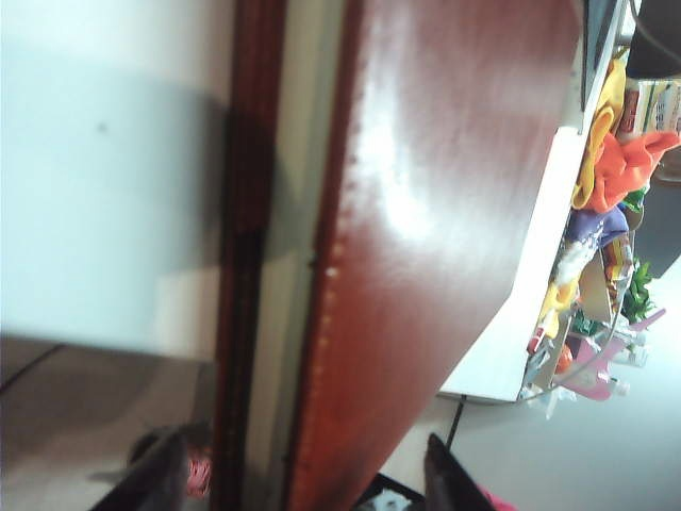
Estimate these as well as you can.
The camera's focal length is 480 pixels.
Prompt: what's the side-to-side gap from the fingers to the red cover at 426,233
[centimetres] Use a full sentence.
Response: The left/right gap between the gripper fingers and the red cover at 426,233 measures 2.5 cm right.

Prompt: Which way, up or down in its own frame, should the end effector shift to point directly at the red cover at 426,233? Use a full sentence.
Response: To aim directly at the red cover at 426,233, the end effector must shift, in its own frame, up.

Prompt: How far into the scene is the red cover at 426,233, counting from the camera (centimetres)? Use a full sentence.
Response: In camera coordinates, the red cover at 426,233 has a depth of 10.2 cm.

